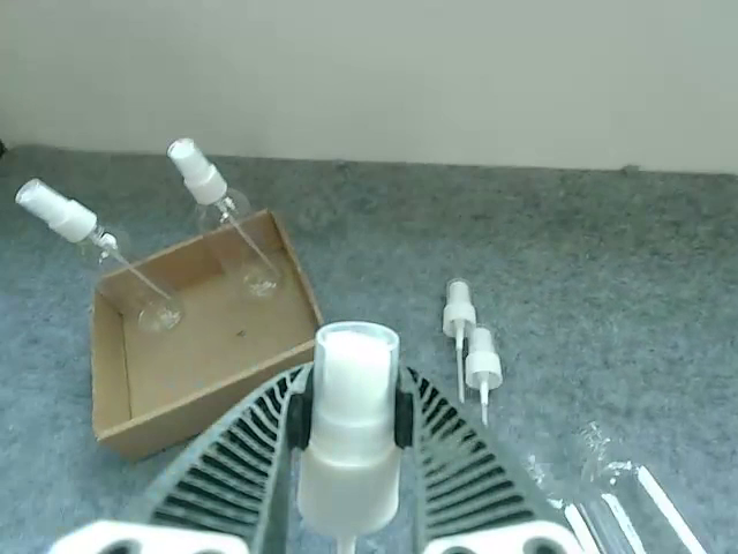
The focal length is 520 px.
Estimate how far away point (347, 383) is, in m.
0.116
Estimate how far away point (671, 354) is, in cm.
32.8
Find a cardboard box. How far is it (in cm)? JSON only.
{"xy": [163, 386], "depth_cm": 38.0}
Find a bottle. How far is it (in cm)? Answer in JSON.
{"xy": [144, 299], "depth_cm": 40.7}
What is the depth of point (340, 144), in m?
0.516
